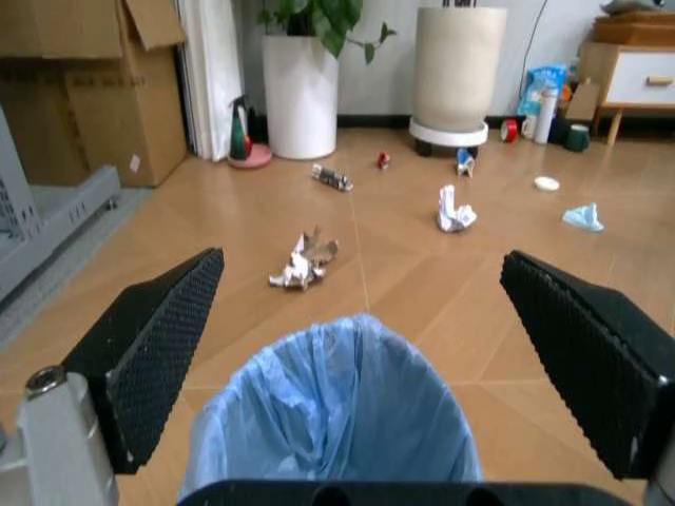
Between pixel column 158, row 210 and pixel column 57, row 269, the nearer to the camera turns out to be pixel column 57, row 269.
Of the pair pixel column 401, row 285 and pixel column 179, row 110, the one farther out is pixel column 179, row 110.
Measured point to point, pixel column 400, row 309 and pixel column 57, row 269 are 91.9 centimeters apart.
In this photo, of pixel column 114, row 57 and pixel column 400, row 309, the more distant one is pixel column 114, row 57.
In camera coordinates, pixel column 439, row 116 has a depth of 161.4 centimeters.
